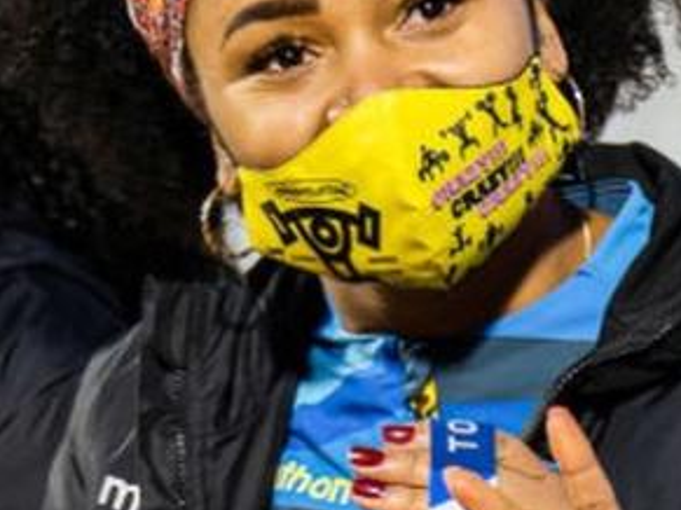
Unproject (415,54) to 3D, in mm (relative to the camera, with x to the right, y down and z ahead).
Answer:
(67, -180, 3391)

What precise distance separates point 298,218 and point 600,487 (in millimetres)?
494

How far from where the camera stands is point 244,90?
345cm

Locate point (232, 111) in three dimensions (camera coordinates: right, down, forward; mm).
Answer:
(-98, -132, 3456)

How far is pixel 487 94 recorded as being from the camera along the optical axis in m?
3.36

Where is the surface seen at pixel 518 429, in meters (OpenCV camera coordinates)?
(0.16, 0.16, 3.38)

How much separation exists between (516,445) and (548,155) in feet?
1.21

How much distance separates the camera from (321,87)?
11.2 feet

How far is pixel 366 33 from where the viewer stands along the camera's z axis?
133 inches

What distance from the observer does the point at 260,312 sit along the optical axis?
11.8 ft

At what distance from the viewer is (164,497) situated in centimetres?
348

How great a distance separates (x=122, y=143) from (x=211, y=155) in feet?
0.32

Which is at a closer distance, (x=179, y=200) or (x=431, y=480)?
(x=431, y=480)

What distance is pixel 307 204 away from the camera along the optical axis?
3378mm

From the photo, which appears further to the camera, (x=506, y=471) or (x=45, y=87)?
(x=45, y=87)

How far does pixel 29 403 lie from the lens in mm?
3923

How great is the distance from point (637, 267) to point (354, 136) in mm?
299

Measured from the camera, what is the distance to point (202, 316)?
3.62 metres

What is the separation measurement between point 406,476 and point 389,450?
0.04 meters

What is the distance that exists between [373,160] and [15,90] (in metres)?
1.02

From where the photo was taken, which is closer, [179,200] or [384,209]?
[384,209]
